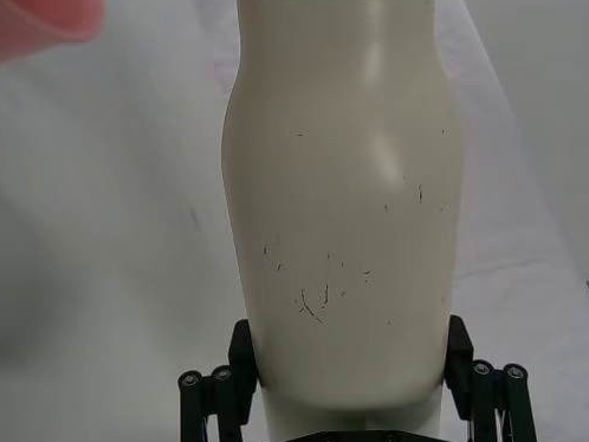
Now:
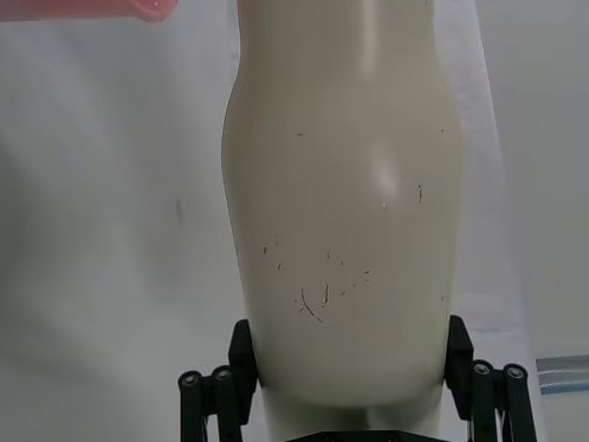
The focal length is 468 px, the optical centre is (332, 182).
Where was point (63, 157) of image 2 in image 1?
[66, 193]
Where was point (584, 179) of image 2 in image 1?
out of view
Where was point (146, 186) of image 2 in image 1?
[155, 203]
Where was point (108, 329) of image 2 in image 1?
[149, 338]
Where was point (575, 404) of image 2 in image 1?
out of view
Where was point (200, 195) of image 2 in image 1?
[214, 201]
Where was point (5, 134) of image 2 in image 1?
[4, 184]
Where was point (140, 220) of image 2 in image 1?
[157, 235]
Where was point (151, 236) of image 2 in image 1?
[173, 248]
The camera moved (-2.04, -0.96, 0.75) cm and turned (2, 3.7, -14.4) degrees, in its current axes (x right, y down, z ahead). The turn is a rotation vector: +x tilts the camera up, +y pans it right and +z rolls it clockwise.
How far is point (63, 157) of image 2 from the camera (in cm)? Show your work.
Match in image 1: (66, 193)
Lens distortion: small
With the camera's turn undone = (66, 193) rotated by (-2, -3.7, 14.4) degrees = (29, 137)
Shift in x = 29 - 63 = -34 px
Pixels from centre = 29 - 332 = -303 px
Depth = (focal length * move right - pixels from centre * move ahead) / shift = (468 * (-2.04) - (-303) * 0.75) / (-34) = (-954.72 - (-227.25)) / (-34) = -727.47 / (-34) = 21.4 cm
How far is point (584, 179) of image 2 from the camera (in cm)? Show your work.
Match in image 1: out of view, so can't triangulate
Estimated depth ≈ 68.2 cm
